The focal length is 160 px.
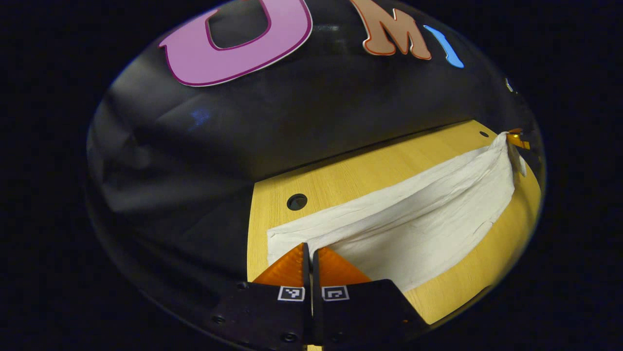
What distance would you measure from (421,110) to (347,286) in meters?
0.523

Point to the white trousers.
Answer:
(418, 214)

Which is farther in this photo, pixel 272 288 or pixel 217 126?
pixel 217 126

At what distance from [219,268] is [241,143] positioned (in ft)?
1.693

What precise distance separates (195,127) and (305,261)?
1.123ft

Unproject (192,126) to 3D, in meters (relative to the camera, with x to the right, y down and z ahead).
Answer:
(-0.254, -0.124, 0.242)

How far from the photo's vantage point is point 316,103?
0.296 m

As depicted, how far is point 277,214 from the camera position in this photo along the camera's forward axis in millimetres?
372

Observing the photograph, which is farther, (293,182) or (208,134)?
(293,182)

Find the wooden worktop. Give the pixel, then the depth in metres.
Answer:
(340, 180), 0.405 metres

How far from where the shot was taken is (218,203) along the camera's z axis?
0.398 m

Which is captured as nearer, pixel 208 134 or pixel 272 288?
pixel 272 288

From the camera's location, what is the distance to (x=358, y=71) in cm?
25.2

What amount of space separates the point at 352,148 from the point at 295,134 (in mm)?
170

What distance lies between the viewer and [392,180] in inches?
14.25

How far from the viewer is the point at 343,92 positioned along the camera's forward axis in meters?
0.288

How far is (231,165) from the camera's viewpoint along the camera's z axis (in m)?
0.360

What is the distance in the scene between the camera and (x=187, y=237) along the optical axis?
337 mm

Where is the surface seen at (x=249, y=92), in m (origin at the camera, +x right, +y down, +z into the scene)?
(-0.119, -0.185, 0.238)
